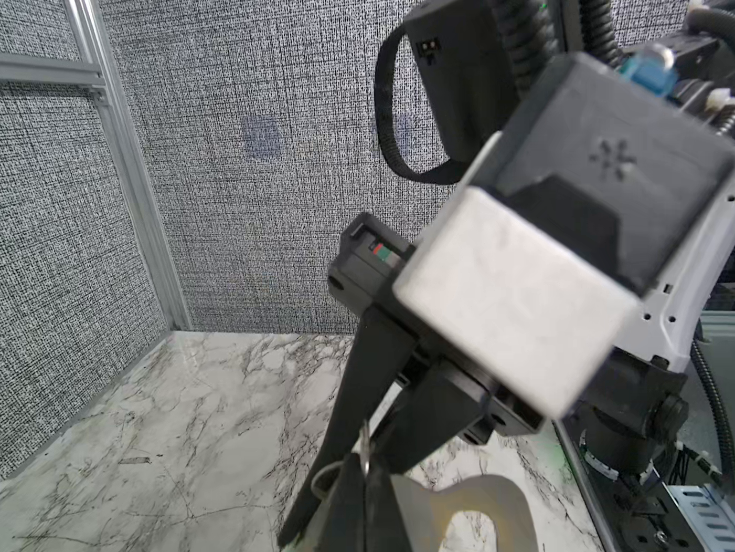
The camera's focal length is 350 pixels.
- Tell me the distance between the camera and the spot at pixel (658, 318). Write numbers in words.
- three hundred thirty-one millimetres
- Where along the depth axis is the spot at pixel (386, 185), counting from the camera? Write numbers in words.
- six hundred thirty-eight millimetres
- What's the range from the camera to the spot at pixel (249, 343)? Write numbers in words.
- six hundred eighty-six millimetres
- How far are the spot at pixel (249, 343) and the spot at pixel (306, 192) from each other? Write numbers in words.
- two hundred ninety-six millimetres
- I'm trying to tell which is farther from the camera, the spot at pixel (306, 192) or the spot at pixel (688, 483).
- the spot at pixel (306, 192)
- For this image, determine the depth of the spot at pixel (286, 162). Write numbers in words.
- six hundred forty-four millimetres
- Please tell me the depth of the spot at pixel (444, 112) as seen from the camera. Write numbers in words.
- one hundred forty-six millimetres
